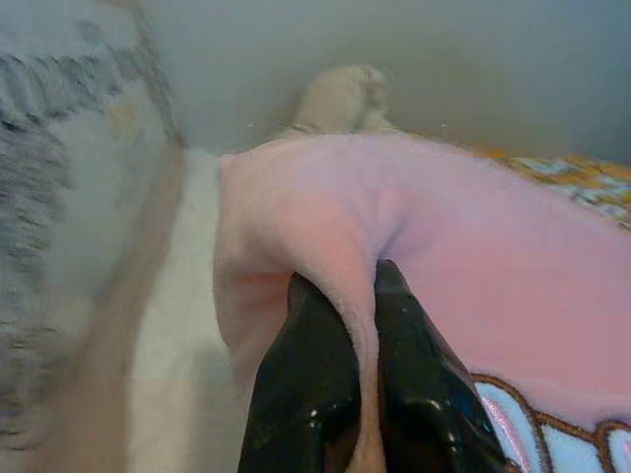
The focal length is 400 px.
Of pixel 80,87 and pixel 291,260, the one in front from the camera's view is pixel 291,260.
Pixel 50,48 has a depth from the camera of 0.405 meters.
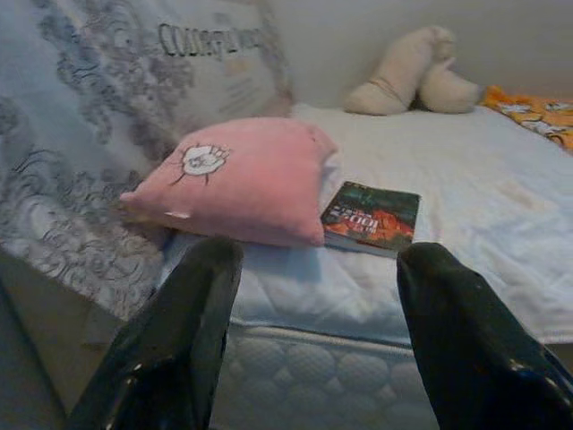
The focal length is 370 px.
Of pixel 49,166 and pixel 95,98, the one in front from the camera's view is pixel 49,166.
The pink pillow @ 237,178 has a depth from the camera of 0.499 meters.
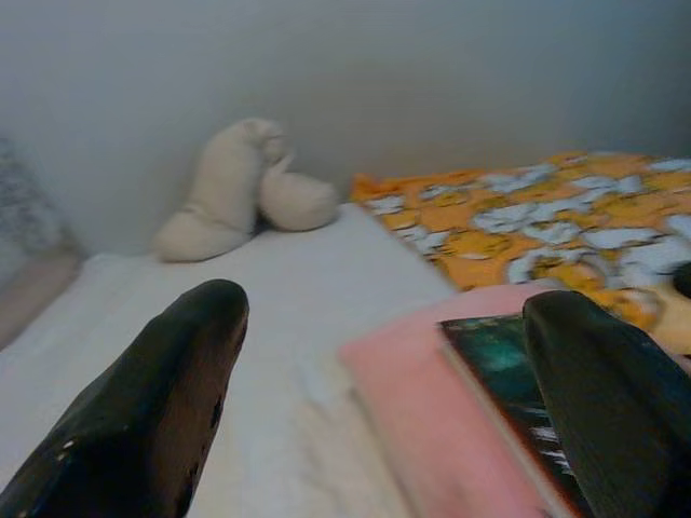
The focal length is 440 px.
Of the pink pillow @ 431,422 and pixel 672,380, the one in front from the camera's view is pixel 672,380.
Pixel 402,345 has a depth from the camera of 0.401 meters.
